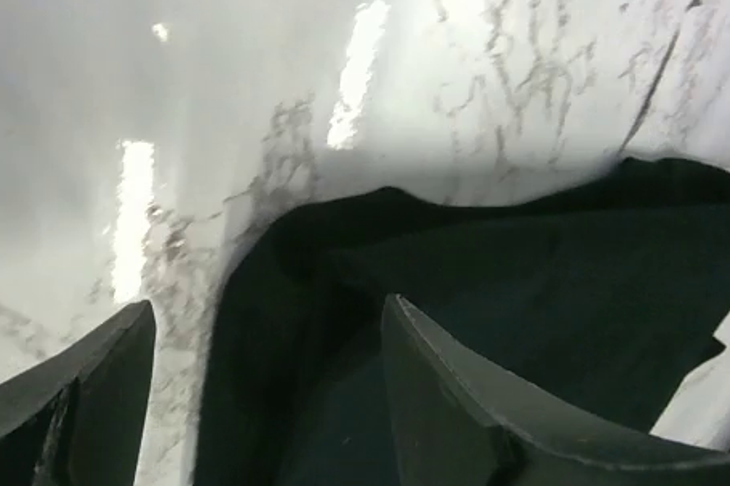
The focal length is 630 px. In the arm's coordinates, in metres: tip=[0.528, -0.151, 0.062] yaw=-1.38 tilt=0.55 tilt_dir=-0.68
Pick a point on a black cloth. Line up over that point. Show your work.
Black cloth: pixel (596, 287)
Going straight down, the gripper lands at: (204, 228)
Error right in the picture ≈ 0.145 m
Error up in the picture ≈ -0.049 m
Picture right, in the arm's axes = (cos(yaw), sin(yaw)) = (cos(-1.38), sin(-1.38)) = (0.190, -0.982)
Picture up, in the arm's axes = (-sin(yaw), cos(yaw)) = (0.982, 0.190)
Move = error right * picture right + error up * picture up = 0.145 * (0.190, -0.982) + (-0.049) * (0.982, 0.190) = (-0.021, -0.152) m
New position = tip + move = (0.528, -0.151) + (-0.021, -0.152) = (0.507, -0.303) m
Distance to move = sqrt((-0.021)^2 + (-0.152)^2) = 0.153 m
Already lined up (within 0.02 m)? 0.153 >= 0.02, so no
